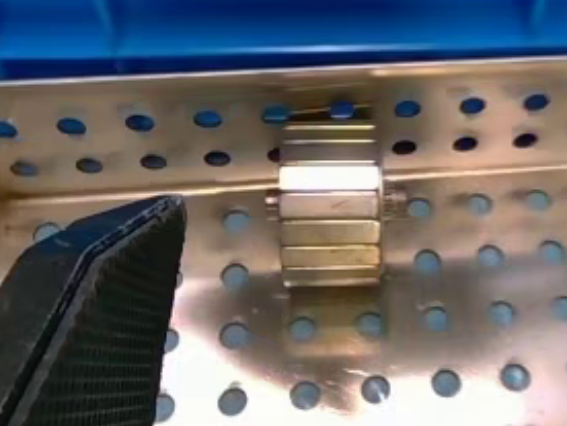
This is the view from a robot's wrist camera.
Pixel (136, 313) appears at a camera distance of 9 cm.
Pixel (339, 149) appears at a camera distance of 17 cm.
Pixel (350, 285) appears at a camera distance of 18 cm.
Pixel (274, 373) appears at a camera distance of 17 cm.
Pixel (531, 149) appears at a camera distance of 19 cm.
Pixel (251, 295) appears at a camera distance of 18 cm.
